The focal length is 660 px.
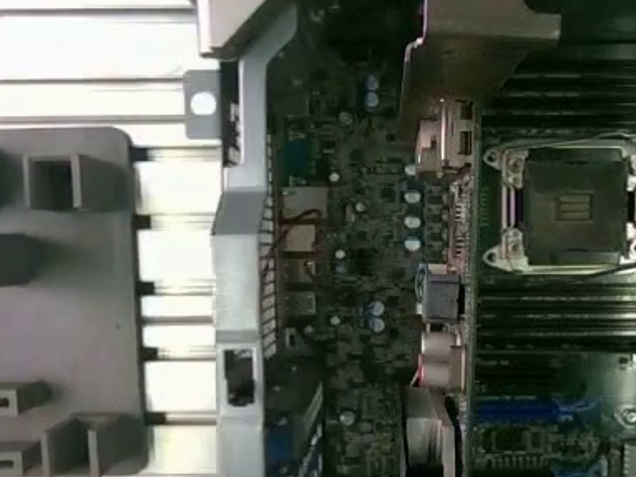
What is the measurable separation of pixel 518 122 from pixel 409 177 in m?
0.07

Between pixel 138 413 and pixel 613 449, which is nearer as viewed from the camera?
pixel 613 449

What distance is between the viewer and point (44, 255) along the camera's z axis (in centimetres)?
40.8

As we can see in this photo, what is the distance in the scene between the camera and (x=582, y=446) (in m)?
0.35

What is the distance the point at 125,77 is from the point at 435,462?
34.2 centimetres

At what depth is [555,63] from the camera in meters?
0.36

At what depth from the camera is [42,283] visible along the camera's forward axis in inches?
16.06

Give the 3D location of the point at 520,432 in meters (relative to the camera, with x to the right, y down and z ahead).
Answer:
(0.117, 0.112, 0.360)

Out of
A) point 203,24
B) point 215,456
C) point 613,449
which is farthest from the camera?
point 215,456

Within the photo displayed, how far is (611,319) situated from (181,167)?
0.874 ft

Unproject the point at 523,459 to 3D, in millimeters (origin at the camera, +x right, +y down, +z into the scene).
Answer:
(119, 128, 359)

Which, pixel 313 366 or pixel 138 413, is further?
pixel 138 413

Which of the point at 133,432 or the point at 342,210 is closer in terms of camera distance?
the point at 342,210

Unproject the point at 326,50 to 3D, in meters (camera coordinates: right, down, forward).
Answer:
(0.006, -0.103, 0.377)

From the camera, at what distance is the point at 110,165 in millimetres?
403

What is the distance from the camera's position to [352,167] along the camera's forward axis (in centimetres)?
37.4

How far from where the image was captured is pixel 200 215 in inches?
15.91

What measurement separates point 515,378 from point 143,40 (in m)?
0.29

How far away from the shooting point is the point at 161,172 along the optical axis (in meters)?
0.41

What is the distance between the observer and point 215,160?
0.40 meters

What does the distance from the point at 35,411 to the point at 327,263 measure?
0.20 metres

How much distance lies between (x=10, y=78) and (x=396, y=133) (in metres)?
0.23

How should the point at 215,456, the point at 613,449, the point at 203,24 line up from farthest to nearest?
the point at 215,456, the point at 613,449, the point at 203,24
